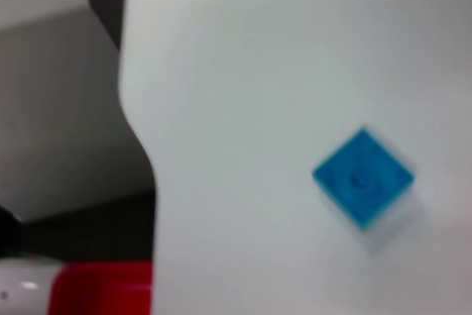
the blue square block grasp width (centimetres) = 3.3
